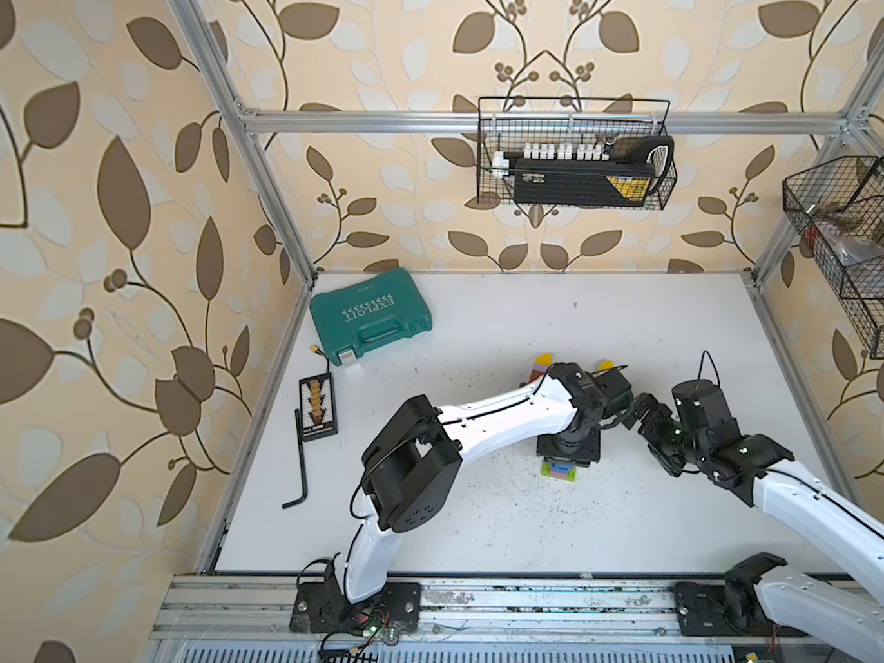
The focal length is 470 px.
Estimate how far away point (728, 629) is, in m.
0.731
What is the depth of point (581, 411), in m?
0.609
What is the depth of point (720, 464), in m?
0.607
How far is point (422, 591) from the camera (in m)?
0.779
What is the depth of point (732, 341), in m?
1.099
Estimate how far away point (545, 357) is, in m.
1.046
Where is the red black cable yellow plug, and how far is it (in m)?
(328, 370), 1.034 m
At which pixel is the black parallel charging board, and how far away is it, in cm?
(321, 407), 97.1 cm
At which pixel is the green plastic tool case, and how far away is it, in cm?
(357, 321), 107.3 cm
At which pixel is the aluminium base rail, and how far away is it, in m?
(553, 625), 0.744 m
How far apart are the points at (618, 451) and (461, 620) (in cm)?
40.8
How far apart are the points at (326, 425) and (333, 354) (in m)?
0.157
